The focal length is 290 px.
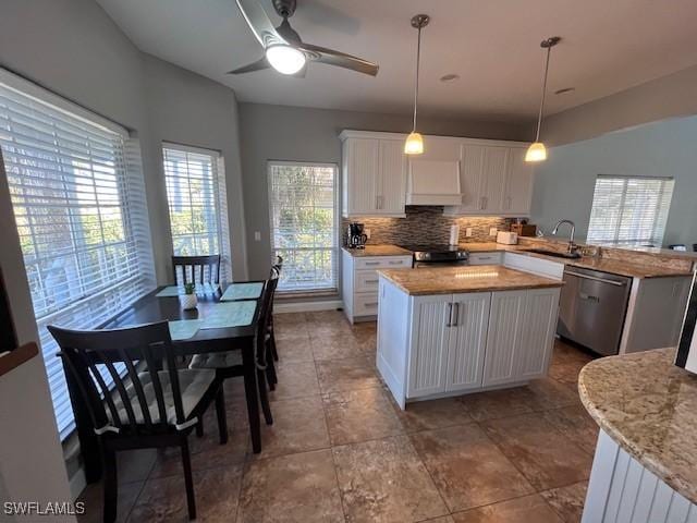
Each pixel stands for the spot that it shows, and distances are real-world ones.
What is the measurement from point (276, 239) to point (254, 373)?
7.97 ft

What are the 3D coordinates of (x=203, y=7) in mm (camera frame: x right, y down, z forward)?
(-931, -1628, 1874)

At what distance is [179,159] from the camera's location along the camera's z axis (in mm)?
2803

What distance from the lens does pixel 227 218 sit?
10.6 ft

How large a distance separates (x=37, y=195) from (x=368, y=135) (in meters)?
3.03

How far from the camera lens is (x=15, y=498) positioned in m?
0.85

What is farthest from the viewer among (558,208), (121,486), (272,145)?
(558,208)

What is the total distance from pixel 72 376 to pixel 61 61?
5.54 ft

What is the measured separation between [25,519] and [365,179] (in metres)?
3.52

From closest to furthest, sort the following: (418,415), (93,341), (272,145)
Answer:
(93,341) → (418,415) → (272,145)

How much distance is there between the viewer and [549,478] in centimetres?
162

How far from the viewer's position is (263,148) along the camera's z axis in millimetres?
3652

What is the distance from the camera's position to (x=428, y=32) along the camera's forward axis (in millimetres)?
2123

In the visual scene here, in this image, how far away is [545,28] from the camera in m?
2.06

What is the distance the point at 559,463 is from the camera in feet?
5.65

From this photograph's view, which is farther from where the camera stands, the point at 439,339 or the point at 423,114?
the point at 423,114

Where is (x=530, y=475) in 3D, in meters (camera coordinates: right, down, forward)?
(1.03, 1.20, 1.65)

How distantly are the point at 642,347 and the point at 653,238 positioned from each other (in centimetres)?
291

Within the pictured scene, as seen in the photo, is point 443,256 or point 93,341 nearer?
point 93,341

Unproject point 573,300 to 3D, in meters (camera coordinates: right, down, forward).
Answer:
(2.34, 0.40, 3.05)

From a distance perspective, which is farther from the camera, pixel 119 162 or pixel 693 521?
pixel 119 162

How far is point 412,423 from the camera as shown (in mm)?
2037

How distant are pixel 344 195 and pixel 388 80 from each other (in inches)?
54.7
